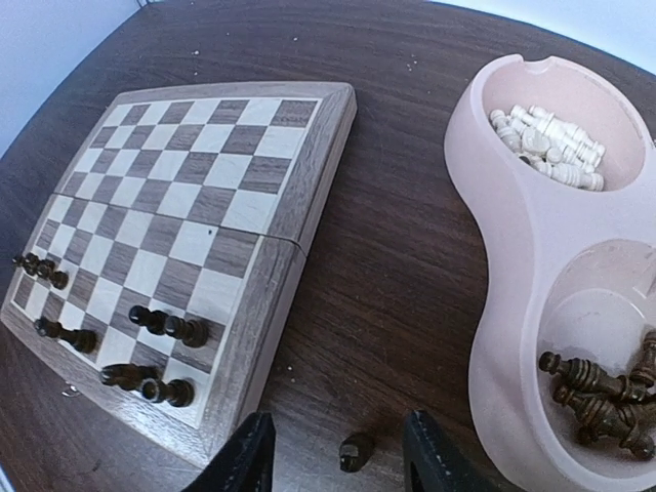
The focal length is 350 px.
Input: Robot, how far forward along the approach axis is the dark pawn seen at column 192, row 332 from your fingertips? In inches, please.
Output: Around 3.2in to go.
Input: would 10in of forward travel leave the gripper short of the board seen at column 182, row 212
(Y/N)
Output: N
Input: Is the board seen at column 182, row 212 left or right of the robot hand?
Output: left
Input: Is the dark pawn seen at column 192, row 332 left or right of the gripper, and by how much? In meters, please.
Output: Looks like 0.080m to the left.
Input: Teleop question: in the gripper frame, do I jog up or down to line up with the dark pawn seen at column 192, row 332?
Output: Move down.
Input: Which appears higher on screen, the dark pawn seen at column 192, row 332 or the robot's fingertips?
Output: In the photo, the dark pawn seen at column 192, row 332 appears higher than the robot's fingertips.
